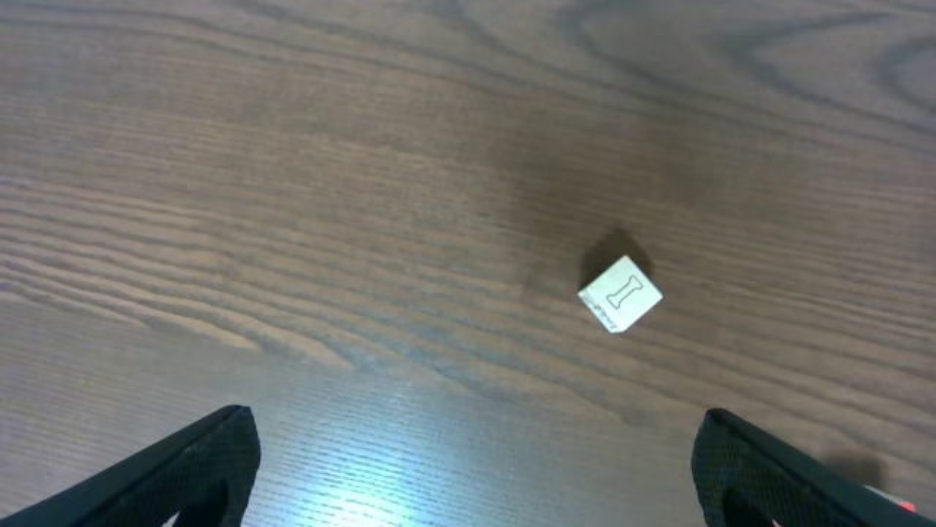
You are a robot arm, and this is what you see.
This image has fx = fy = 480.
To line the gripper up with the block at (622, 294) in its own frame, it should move 8.2 cm right and 5.6 cm down.
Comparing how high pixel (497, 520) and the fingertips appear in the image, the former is lower.
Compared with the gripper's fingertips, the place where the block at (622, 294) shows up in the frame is higher.
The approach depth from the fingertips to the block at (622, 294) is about 15.2 cm.
